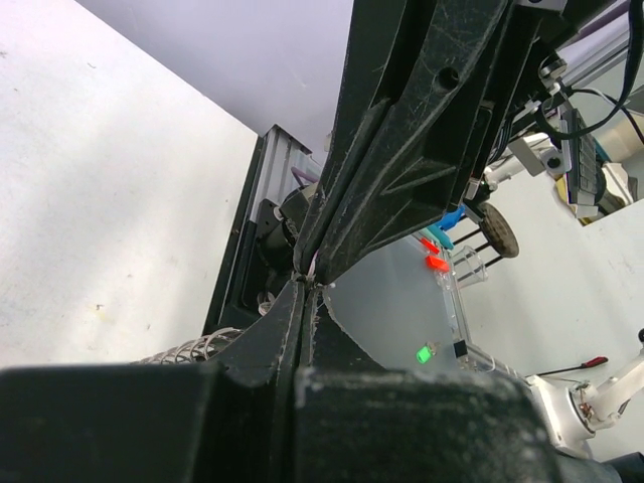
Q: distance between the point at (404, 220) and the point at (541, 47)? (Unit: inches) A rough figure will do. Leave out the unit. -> 6
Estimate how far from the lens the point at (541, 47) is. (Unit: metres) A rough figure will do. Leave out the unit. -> 0.22
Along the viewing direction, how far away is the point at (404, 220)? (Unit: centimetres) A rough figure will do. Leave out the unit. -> 17
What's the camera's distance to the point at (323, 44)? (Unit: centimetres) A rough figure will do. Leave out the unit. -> 64
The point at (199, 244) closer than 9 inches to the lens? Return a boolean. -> false
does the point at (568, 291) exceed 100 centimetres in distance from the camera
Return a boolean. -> true
